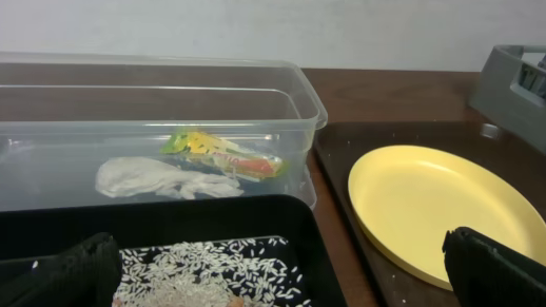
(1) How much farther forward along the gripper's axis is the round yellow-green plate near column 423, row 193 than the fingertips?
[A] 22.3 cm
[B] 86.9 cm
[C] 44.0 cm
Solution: [A] 22.3 cm
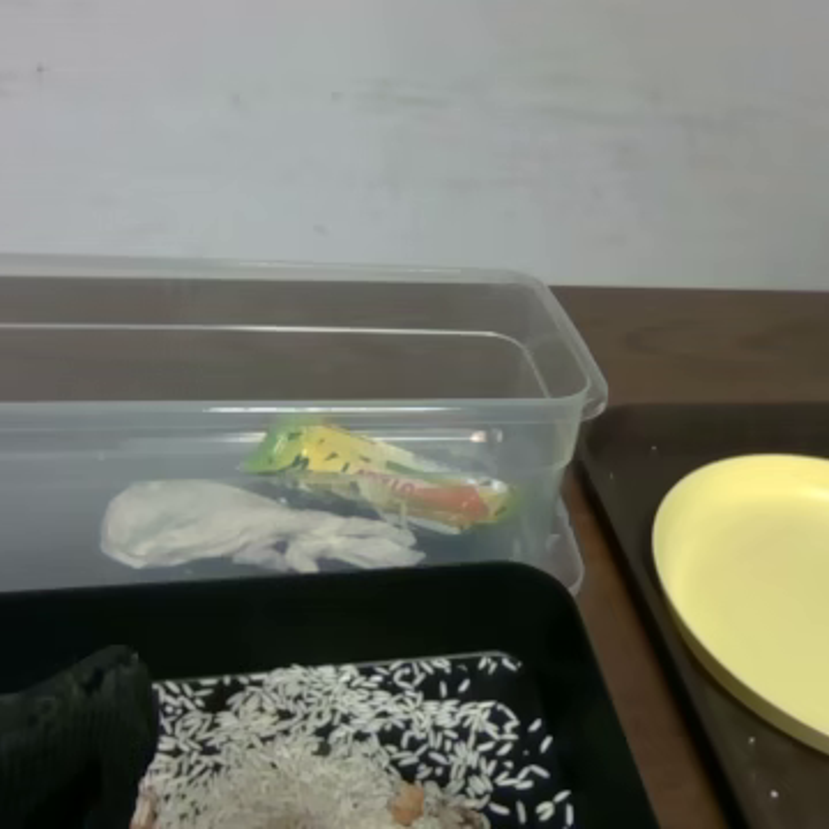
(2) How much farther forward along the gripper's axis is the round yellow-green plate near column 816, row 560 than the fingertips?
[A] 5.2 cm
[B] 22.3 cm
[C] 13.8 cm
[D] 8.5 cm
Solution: [B] 22.3 cm
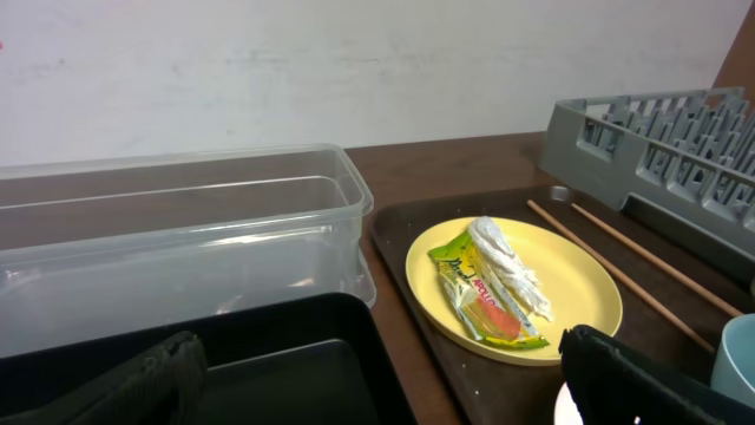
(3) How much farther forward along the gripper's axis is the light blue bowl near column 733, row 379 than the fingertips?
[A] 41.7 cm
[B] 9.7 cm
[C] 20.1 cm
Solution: [B] 9.7 cm
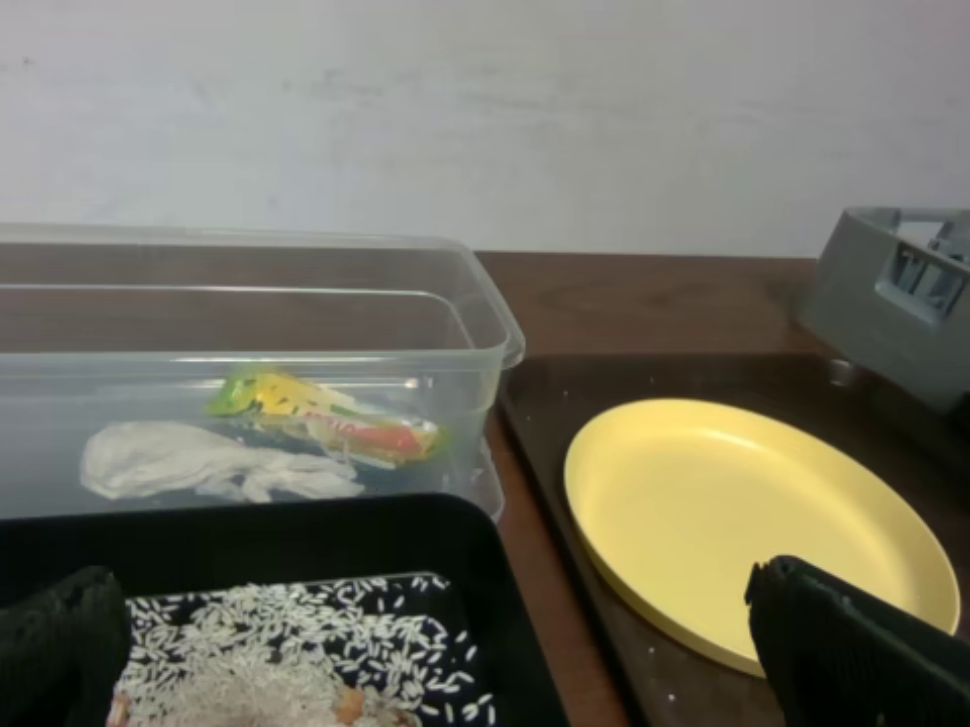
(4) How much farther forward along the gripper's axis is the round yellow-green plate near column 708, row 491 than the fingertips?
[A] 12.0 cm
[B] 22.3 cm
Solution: [B] 22.3 cm
